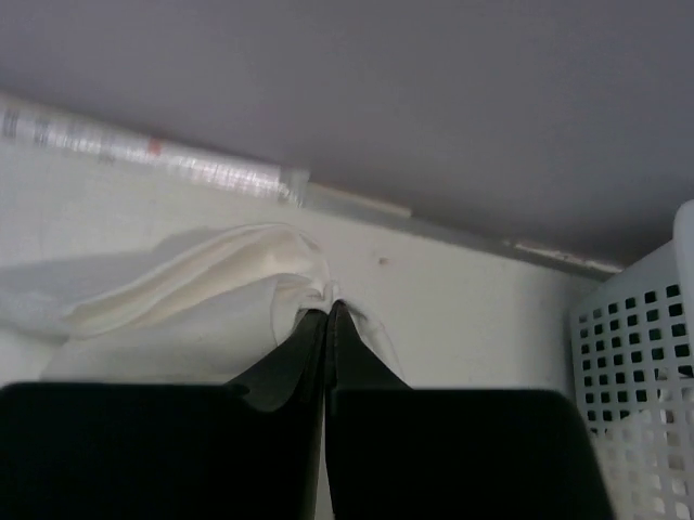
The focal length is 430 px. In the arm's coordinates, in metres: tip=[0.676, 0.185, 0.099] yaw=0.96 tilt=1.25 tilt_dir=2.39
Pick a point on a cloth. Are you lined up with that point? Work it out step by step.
Cloth: pixel (217, 282)
Spot straight below the gripper: (273, 345)
Gap right in the picture ~ -0.032 m
Gap up in the picture ~ 0.029 m
Picture right, in the arm's axes = (cos(yaw), sin(yaw)) = (cos(0.96), sin(0.96)) = (0.574, 0.819)
Picture up, in the arm's axes = (-sin(yaw), cos(yaw)) = (-0.819, 0.574)
Move = gap right * picture right + gap up * picture up = -0.032 * (0.574, 0.819) + 0.029 * (-0.819, 0.574) = (-0.042, -0.010) m
Target = tip + move = (0.676, 0.185) + (-0.042, -0.010) = (0.634, 0.175) m
Length of the move = sqrt((-0.042)**2 + (-0.010)**2) = 0.043 m
Lined up (within 0.02 m)? 0.043 >= 0.02, so no
